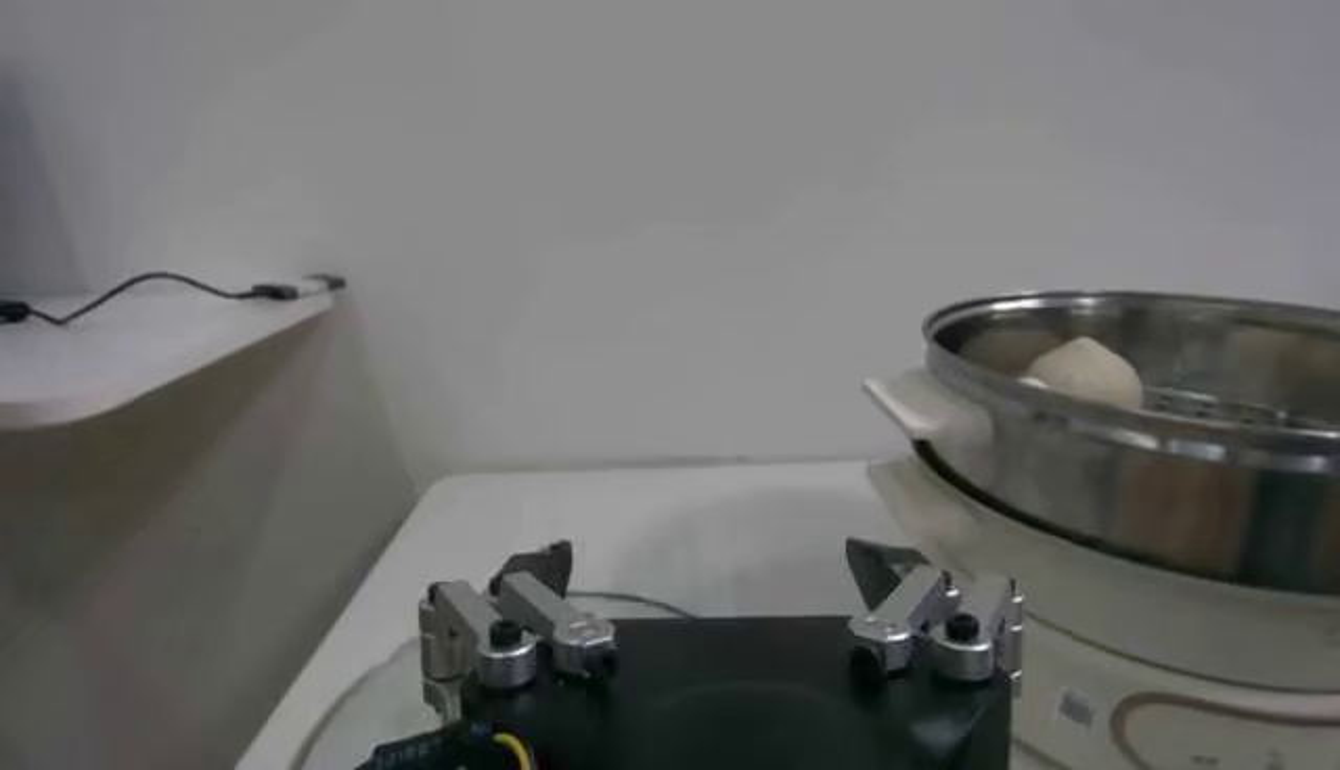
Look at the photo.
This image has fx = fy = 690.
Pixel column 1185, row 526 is seven inches above the table.
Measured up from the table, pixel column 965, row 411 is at eight inches.
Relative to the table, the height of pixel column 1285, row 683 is four inches.
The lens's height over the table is thirteen inches.
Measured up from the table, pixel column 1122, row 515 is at seven inches.
